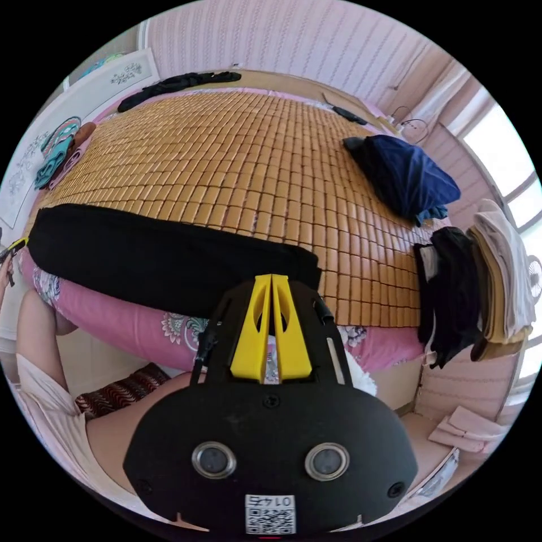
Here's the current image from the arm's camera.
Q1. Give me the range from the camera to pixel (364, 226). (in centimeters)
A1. around 28.5 cm

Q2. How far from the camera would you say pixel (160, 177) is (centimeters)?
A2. around 24.8 cm

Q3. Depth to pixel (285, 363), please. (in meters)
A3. around 0.060 m

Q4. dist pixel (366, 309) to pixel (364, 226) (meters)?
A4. around 0.167 m

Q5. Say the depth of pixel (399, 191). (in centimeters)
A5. around 27.0 cm

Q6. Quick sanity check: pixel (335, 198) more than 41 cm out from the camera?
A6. nope

